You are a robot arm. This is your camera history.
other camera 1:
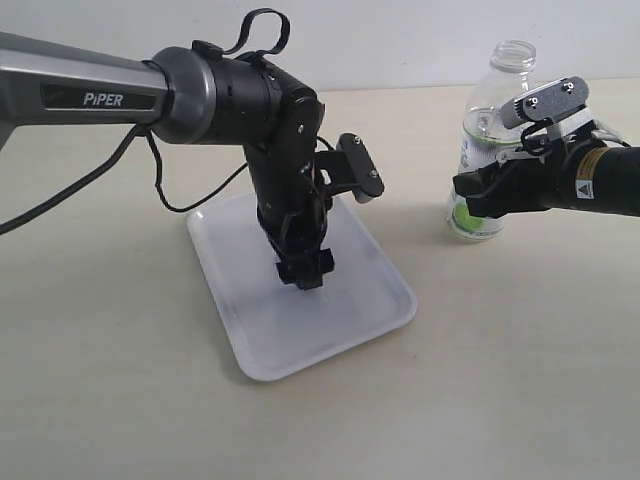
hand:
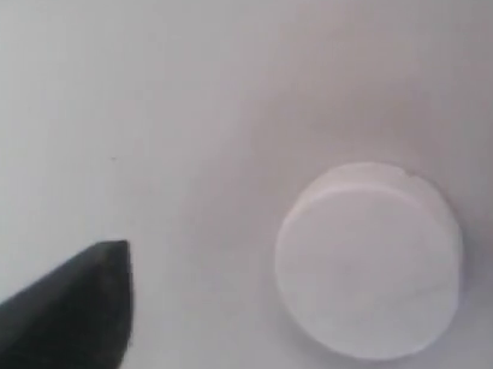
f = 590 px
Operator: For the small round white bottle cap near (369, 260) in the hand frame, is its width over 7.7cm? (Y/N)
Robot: N
